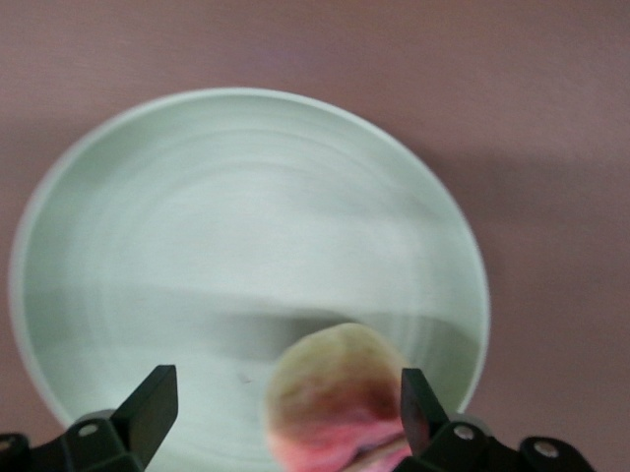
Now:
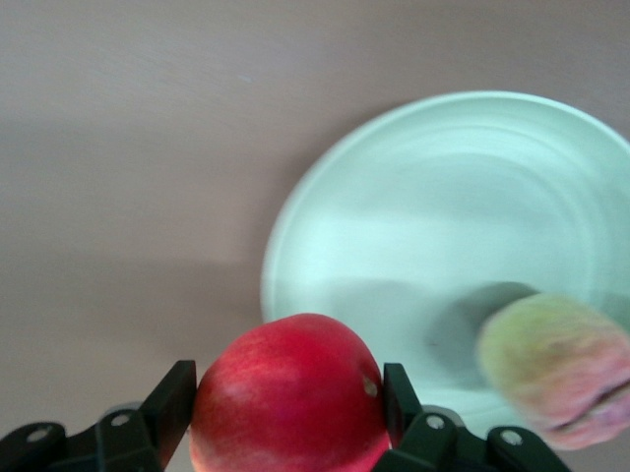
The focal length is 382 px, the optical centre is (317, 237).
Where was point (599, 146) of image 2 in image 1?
[391, 149]
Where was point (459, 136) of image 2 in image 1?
[233, 141]
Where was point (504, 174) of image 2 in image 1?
[298, 184]
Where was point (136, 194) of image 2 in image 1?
out of view
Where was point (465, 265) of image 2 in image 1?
[270, 290]
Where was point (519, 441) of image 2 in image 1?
on the gripper
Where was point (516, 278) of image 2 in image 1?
[332, 305]
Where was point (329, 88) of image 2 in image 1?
[83, 89]
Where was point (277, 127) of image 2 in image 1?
[30, 135]
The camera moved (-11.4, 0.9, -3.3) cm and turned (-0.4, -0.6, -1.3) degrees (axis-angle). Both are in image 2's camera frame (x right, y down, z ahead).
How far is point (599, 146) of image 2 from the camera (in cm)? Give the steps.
In image 1: (391, 149)
Lens distortion: small
Corrected for the turn = (391, 149) rotated by (0.4, 0.6, 1.3) degrees = (397, 148)
Parallax in x = 397 − 599 = -202 px
Pixels from centre = 397 − 317 = 80 px
Depth = (focal length × move right − pixels from centre × move ahead) ÷ parallax = (382 × (-11.4) − 80 × (-3.3)) ÷ (-202) = (-4354.8 − (-264)) ÷ (-202) = -4090.8 ÷ (-202) = 20.3 cm
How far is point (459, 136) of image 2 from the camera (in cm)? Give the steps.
In image 1: (233, 141)
Lens distortion: small
Corrected for the turn = (233, 141) rotated by (0.4, 0.6, 1.3) degrees = (239, 137)
Parallax in x = 239 − 459 = -220 px
Pixels from centre = 239 − 317 = -78 px
Depth = (focal length × move right − pixels from centre × move ahead) ÷ parallax = (382 × (-11.4) − (-78) × (-3.3)) ÷ (-220) = (-4354.8 − 257.4) ÷ (-220) = -4612.2 ÷ (-220) = 21.0 cm
